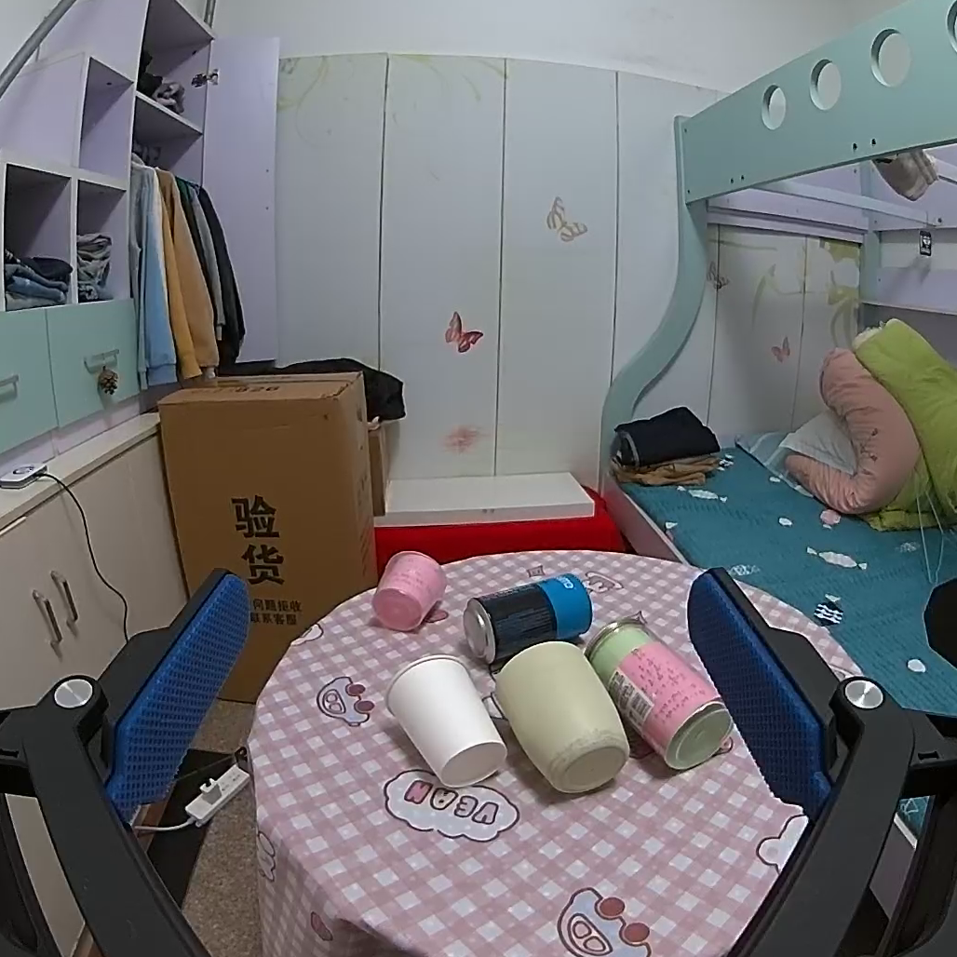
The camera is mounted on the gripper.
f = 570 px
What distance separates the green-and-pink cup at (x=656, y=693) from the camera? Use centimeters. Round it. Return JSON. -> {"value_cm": 37}
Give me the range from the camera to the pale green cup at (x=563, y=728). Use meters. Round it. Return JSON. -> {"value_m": 0.34}
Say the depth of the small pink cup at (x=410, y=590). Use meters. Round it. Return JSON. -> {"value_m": 0.56}
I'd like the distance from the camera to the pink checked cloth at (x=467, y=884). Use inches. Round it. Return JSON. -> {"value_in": 11}
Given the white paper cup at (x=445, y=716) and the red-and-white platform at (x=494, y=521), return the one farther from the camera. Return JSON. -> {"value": "red-and-white platform"}
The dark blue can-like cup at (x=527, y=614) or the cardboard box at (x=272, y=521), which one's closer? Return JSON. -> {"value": "dark blue can-like cup"}
